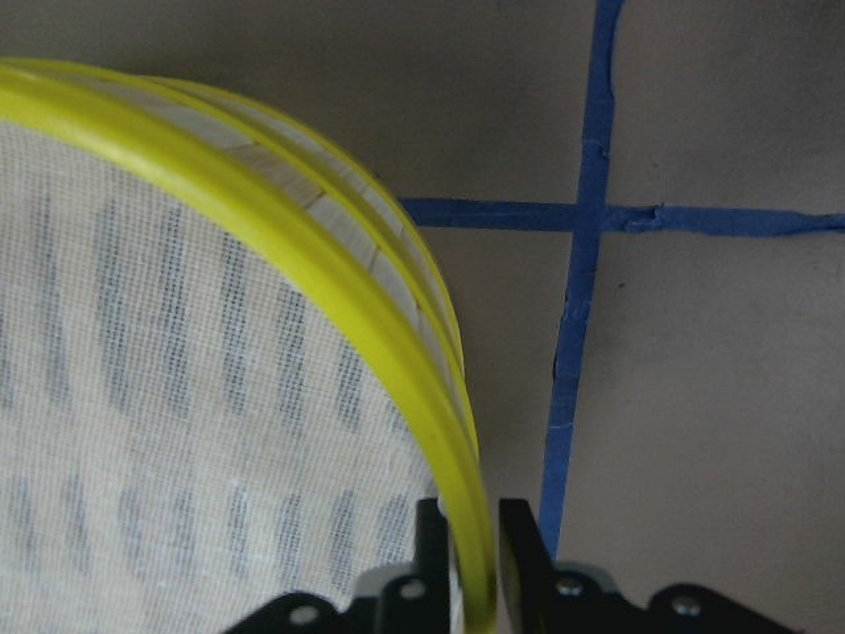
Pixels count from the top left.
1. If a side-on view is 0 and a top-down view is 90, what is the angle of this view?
71°
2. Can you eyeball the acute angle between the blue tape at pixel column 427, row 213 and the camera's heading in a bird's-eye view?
89°
